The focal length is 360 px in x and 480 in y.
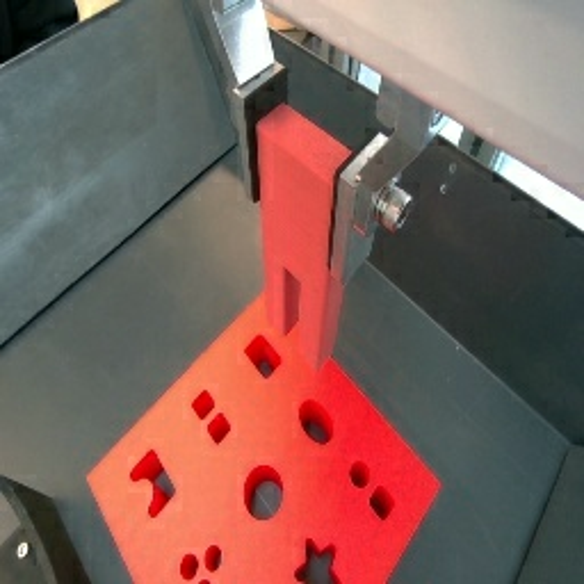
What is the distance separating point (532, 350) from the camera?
0.354 m

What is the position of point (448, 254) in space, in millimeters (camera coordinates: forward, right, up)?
(375, 172, 30)

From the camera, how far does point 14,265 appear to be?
0.439 meters

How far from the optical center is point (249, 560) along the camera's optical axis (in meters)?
0.293

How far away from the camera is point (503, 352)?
0.383 m

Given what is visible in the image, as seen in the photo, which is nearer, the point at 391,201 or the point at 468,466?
the point at 391,201

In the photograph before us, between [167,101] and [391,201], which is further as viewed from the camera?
[167,101]

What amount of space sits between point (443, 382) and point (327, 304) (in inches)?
12.24

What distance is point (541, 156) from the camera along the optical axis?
63 millimetres

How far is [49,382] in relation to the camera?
16.39 inches

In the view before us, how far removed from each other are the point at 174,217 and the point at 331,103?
0.258 metres

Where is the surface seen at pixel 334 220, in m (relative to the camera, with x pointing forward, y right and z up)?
(0.123, 0.017, 0.019)

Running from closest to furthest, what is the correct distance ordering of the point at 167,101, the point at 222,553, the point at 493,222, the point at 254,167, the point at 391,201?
the point at 391,201 < the point at 254,167 < the point at 222,553 < the point at 493,222 < the point at 167,101

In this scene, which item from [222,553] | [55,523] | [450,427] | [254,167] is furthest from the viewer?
[450,427]

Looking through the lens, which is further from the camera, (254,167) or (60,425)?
(60,425)

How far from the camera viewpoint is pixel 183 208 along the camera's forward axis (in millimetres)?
528

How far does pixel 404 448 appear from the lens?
1.074 ft

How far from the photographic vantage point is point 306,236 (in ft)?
0.449

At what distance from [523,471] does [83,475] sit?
1.504 ft

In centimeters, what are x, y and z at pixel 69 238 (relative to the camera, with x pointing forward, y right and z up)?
(46.7, -28.6, 5.3)

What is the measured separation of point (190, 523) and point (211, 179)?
37.6cm

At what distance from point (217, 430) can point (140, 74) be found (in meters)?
0.393

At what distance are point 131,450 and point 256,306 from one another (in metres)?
0.163
